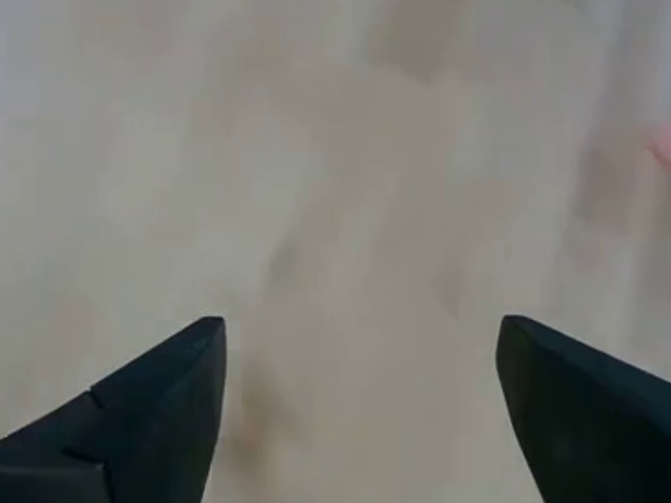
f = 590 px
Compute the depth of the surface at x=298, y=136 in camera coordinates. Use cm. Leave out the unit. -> 31.0
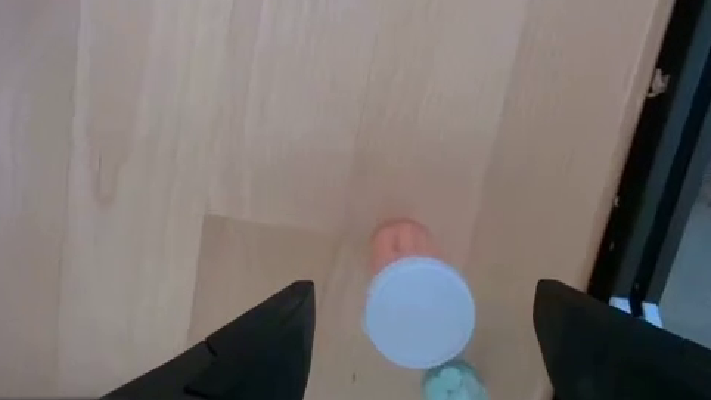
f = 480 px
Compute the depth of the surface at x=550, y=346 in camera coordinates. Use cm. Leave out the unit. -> 9.0
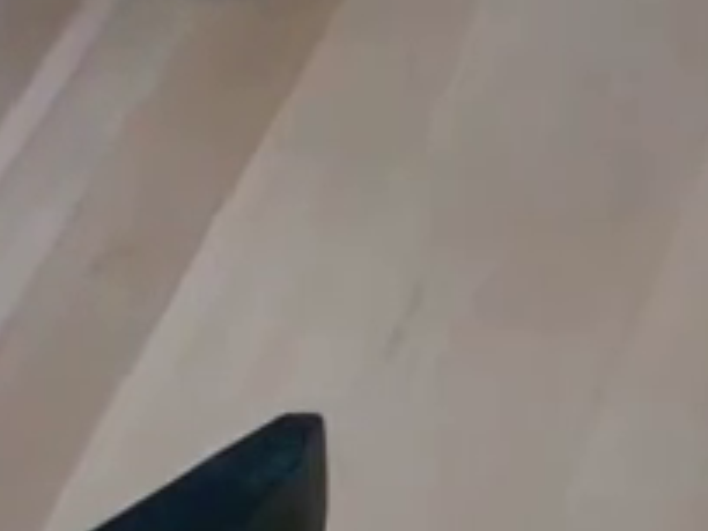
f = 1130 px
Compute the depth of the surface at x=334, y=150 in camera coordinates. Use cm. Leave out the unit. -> 37.9
